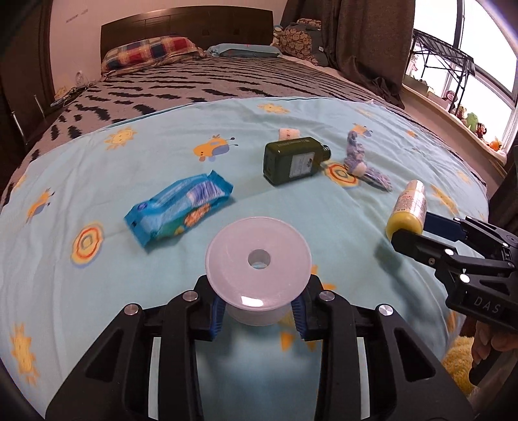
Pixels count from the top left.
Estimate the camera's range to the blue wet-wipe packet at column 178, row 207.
About 15.6cm.

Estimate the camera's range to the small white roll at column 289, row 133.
About 23.1cm.

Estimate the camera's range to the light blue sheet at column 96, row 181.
About 19.3cm.

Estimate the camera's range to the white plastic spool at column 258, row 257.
About 9.3cm.

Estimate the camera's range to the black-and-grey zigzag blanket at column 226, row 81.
About 53.0cm.

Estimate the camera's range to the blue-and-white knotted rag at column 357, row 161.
About 22.5cm.

